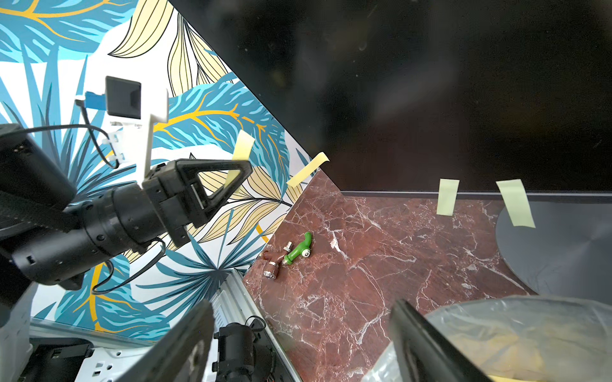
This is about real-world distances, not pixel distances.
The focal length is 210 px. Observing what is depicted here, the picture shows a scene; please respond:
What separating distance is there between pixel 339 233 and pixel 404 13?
1.579 feet

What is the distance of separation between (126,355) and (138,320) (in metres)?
0.324

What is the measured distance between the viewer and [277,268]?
2.001 ft

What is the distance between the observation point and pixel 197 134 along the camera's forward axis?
0.570 m

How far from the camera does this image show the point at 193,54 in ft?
1.710

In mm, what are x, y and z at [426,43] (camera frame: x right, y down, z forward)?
(87, -93, 149)

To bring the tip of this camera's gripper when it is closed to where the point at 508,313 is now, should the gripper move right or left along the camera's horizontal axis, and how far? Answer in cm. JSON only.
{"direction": "right", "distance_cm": 12.9}

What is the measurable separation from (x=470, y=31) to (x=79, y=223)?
0.329 m

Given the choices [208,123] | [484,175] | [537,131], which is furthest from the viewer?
[208,123]

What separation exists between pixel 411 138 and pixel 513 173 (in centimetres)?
10.4

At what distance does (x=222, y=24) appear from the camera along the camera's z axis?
19.3 cm

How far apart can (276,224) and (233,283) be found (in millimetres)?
228

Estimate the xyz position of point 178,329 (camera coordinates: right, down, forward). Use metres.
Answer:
(-0.043, 0.046, 0.074)

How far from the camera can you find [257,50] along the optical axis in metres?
0.202

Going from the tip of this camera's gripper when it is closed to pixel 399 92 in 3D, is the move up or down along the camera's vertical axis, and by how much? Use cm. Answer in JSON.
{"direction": "up", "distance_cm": 12.8}

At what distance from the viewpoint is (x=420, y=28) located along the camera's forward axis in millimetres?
143

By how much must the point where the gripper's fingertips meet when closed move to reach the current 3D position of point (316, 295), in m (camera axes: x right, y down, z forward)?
(0.038, 0.188, 0.416)

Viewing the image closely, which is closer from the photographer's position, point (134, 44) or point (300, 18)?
point (300, 18)

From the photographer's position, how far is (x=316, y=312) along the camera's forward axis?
1.599 feet

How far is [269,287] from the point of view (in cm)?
60.5

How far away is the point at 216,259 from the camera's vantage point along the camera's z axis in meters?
0.693

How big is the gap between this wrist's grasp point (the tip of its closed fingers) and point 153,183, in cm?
16.3

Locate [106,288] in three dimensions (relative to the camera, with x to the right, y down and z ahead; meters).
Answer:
(-0.493, 0.239, 0.543)

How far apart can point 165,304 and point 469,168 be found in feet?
2.598

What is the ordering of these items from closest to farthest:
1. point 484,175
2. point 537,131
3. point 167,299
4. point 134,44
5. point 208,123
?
point 537,131
point 484,175
point 134,44
point 208,123
point 167,299

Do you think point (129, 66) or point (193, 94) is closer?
point (129, 66)

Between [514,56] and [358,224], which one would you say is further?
[358,224]
